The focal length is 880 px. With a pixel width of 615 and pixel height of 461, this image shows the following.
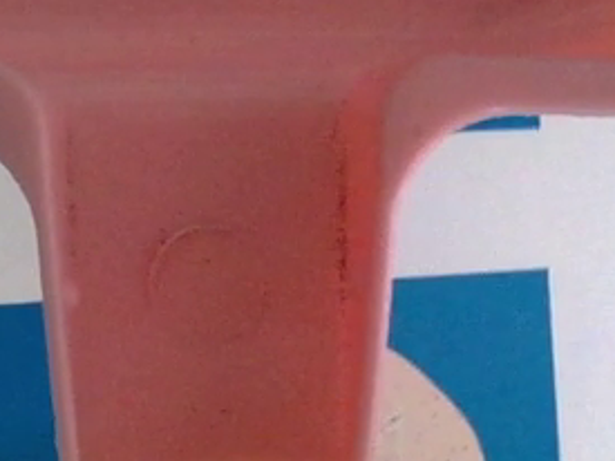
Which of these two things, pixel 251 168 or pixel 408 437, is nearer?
pixel 251 168

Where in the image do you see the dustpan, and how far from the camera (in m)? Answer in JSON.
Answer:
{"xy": [211, 332], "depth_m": 0.068}

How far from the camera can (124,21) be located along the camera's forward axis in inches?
3.63

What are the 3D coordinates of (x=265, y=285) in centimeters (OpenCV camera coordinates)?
(-0.3, 0.4, 6.8)

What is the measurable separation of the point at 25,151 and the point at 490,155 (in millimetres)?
672

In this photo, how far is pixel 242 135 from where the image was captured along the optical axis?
0.067 m

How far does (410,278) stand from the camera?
686mm

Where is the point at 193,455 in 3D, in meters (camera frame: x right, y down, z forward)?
(-0.009, 0.018, 0.069)

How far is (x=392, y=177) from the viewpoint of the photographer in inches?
2.56

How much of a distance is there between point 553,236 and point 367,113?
2.226ft

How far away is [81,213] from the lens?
0.064 metres

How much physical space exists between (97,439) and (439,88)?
1.43 inches

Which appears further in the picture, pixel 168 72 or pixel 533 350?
pixel 533 350

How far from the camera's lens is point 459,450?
0.683 meters

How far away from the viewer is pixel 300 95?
0.067 meters

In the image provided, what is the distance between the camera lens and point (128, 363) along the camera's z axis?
0.217 ft

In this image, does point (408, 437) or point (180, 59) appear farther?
point (408, 437)

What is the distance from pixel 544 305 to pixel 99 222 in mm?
679
